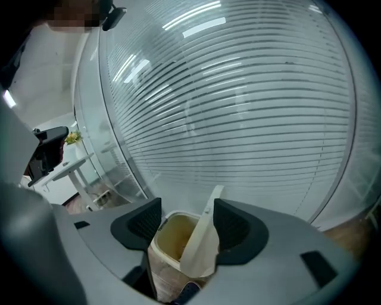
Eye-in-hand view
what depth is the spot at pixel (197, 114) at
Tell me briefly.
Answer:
About 0.234 m from the camera.
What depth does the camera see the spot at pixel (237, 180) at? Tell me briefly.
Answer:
Somewhere near 0.266 m.
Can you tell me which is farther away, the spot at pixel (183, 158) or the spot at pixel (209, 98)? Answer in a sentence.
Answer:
The spot at pixel (183, 158) sits farther back.
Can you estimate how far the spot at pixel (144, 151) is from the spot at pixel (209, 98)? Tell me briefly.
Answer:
Looks like 0.360 m.
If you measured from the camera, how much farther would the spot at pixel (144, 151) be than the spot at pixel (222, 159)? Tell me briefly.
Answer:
Approximately 0.146 m.
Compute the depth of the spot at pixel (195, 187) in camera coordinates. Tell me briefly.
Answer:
About 0.363 m.
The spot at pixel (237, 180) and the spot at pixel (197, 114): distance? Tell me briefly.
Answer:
About 0.236 m apart.
